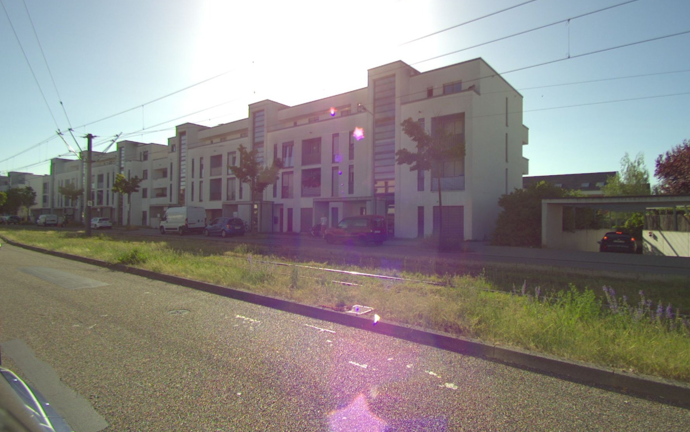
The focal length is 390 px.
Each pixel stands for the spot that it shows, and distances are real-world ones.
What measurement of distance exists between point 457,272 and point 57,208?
91.3 metres

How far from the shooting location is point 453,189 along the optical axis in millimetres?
26473

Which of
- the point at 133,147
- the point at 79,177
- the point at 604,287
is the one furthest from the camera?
the point at 79,177

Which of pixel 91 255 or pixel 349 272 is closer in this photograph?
pixel 349 272

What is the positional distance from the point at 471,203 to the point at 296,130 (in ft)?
59.4

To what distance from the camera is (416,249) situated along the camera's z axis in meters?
19.9

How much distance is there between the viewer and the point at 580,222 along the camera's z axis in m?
26.0

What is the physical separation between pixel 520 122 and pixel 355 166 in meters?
15.7

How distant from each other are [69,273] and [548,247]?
20.5 m

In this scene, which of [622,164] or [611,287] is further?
[622,164]

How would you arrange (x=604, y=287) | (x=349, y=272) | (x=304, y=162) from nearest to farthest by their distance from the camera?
(x=604, y=287) → (x=349, y=272) → (x=304, y=162)

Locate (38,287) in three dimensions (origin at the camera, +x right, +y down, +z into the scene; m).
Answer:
(-6.30, 1.43, 7.93)

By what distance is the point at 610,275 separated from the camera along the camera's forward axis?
413 inches

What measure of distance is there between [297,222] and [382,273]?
2606cm

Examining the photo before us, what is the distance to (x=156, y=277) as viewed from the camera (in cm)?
874

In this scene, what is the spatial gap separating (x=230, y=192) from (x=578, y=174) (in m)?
59.0

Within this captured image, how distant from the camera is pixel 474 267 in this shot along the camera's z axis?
1243 centimetres

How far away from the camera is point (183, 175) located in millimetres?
49580

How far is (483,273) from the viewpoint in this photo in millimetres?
10562

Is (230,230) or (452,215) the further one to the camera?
(230,230)

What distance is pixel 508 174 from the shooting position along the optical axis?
104ft

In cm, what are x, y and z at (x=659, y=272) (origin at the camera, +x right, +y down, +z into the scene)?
(905, 159, 1122)

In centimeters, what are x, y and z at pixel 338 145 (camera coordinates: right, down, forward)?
(-54, -584, 3289)
